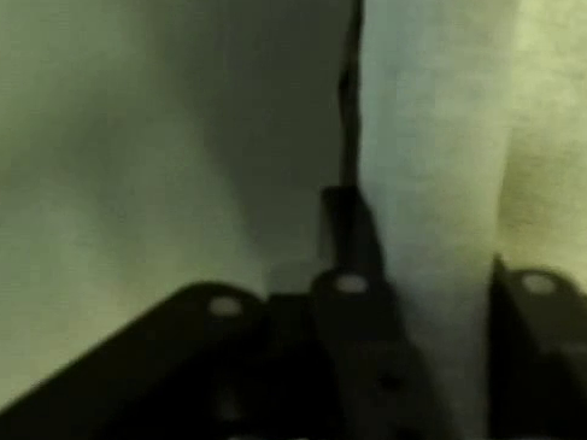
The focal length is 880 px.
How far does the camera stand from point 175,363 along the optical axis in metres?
0.108

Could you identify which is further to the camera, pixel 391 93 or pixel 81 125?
pixel 81 125

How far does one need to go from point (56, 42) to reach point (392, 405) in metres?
0.159

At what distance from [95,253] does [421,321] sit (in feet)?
0.386

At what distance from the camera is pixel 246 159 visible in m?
0.244

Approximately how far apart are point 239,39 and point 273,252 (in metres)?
0.060

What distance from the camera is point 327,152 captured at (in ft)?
0.827

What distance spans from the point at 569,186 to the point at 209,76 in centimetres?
9.7

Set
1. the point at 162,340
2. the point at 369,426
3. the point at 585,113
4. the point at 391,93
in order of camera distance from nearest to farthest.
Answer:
the point at 369,426 < the point at 162,340 < the point at 391,93 < the point at 585,113

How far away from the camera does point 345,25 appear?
25.0cm

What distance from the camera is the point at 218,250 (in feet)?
0.800

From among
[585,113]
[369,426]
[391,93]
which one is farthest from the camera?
[585,113]

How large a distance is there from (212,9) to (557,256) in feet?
0.358

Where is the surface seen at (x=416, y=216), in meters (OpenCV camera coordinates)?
(0.019, -0.001, 0.138)

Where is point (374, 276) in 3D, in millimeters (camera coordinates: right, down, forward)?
(12, 8, 134)

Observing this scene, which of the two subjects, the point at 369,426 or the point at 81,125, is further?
the point at 81,125

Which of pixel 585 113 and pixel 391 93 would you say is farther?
pixel 585 113

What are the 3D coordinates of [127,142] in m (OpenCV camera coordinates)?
(-0.044, -0.021, 0.232)

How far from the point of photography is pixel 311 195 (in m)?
0.252

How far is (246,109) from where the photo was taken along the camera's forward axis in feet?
0.796

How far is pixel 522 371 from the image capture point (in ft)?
0.393

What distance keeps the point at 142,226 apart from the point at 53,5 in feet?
0.205

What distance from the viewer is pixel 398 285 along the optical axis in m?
0.141
